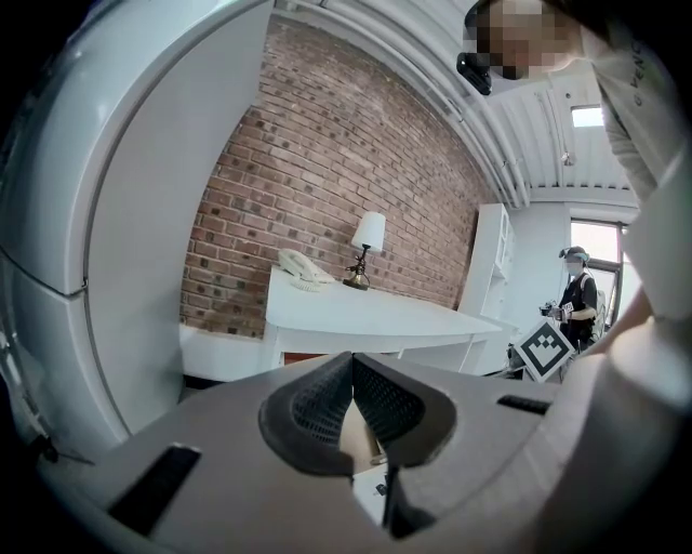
(1) Tell me the distance between the camera and the spot at pixel (318, 252). (in cm) Reply in plain English.
Solution: Looks like 80.7 cm.
(2) Between the spot at pixel (255, 355) and the spot at pixel (444, 168), which is further from where the shot was taken? Reply in plain English.
Solution: The spot at pixel (444, 168) is more distant.
(3) Give the depth of the spot at pixel (448, 300) relative to the camera. (in cm) Reply in plain English.
Solution: 143.3 cm, roughly.
